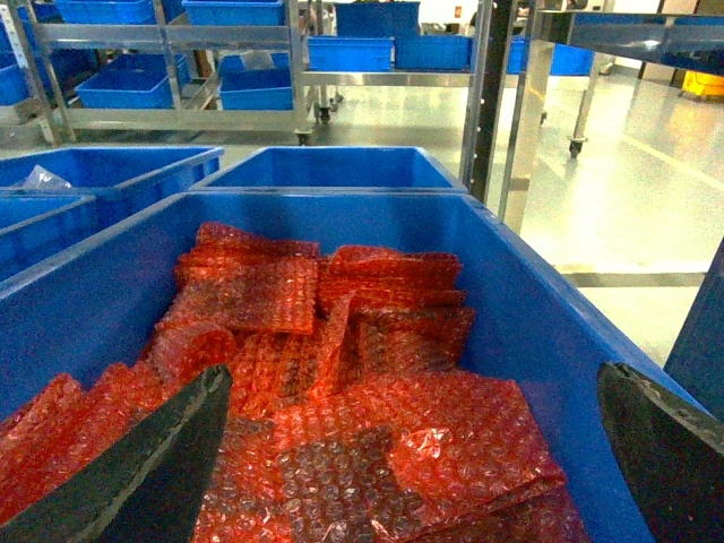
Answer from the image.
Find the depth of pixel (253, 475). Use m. It's 0.241 m away.
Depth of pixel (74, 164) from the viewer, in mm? It's about 959 mm away.
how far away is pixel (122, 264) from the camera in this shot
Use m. Looks like 0.379 m.
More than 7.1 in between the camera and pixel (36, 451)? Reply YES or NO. YES
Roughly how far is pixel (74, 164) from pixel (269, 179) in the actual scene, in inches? My estimate is 17.1 in.
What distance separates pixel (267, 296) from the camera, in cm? 41.8 cm or so.
